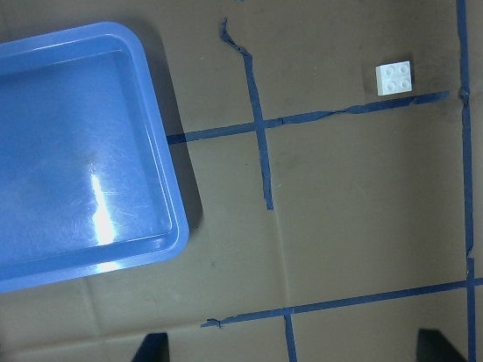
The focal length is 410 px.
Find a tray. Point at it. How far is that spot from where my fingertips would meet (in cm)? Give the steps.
Where the fingertips would meet: at (291, 342), depth ≈ 16.0 cm
Tray: at (66, 158), depth ≈ 47.1 cm
Forward = object depth - fingertip depth = 47.1 - 16.0 = 31.1 cm
Right of the fingertips ≈ -24.1 cm
Down from the fingertips ≈ -9.7 cm
Distance = √(forward² + right² + down²) = √(31.1² + (-24.1)² + (-9.7)²) = 40.5 cm
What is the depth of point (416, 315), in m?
0.529
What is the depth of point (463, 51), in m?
0.452
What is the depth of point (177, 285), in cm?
51.1
